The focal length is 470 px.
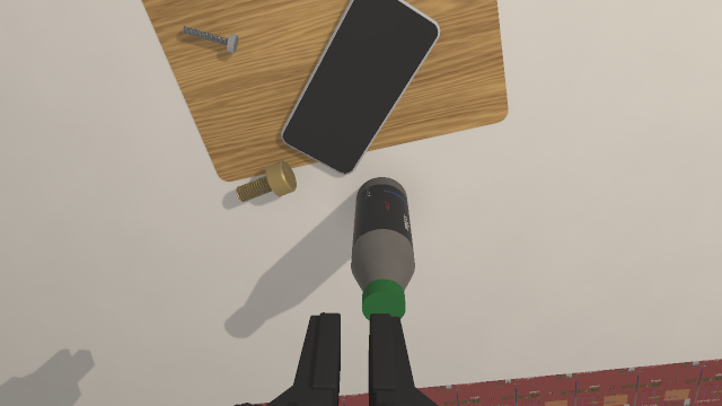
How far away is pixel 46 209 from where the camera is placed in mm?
473

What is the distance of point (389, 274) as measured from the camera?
1.088ft

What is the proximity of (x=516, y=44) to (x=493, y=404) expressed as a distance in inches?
73.74

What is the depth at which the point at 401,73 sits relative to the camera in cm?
38.9

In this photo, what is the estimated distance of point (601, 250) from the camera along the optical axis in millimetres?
478

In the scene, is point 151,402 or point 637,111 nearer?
point 637,111

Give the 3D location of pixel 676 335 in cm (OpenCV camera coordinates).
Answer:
(35.4, 14.9, 52.9)

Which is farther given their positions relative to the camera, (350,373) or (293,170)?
(350,373)

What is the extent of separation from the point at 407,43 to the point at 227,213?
23.8 centimetres

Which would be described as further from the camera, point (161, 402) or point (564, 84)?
point (161, 402)

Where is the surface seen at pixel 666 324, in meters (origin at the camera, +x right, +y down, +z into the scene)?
(0.338, 0.134, 0.522)

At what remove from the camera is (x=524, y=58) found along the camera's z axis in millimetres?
388

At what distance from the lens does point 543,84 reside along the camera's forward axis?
1.307 ft

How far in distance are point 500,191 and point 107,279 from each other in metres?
0.425

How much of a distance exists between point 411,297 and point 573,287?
6.78 inches

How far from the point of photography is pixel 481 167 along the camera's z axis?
0.437 metres

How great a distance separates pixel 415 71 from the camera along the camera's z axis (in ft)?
1.272
